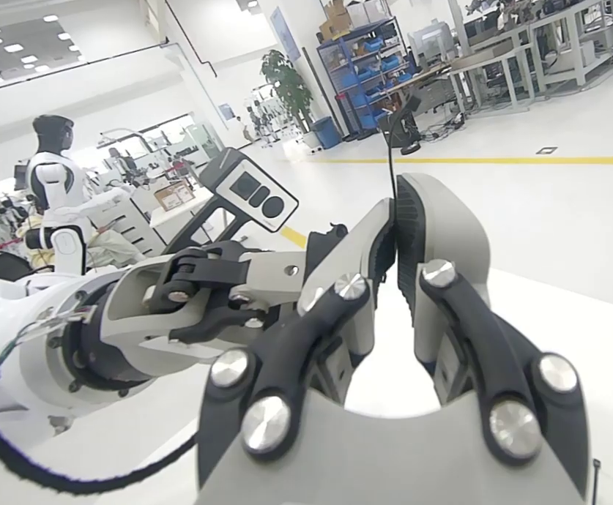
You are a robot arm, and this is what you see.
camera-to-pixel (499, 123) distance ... 9 ft.
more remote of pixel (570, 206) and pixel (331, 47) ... Pixel (331, 47).
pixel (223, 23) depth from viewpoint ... 20 ft.
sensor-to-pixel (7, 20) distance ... 19 ft.
